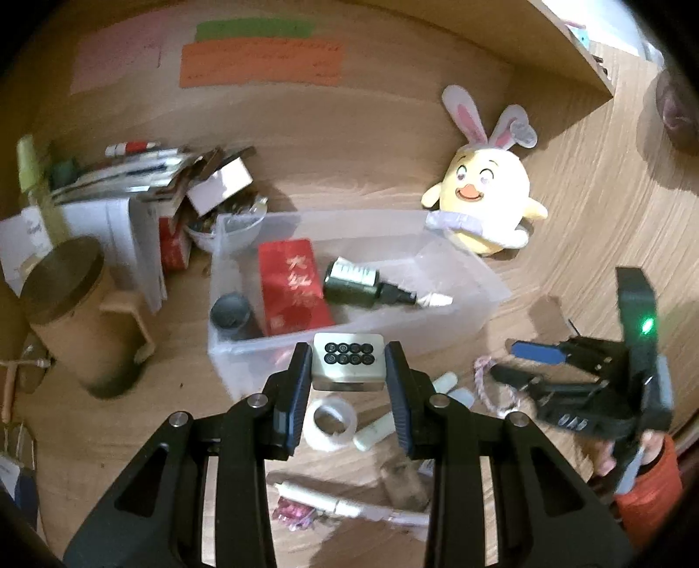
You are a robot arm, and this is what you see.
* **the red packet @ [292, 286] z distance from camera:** 24.4 cm
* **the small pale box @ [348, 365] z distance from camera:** 11.5 cm
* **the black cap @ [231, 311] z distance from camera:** 14.2 cm
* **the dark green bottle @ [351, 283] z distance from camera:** 25.6 cm
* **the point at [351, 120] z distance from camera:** 33.1 cm
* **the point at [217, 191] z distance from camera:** 26.1 cm
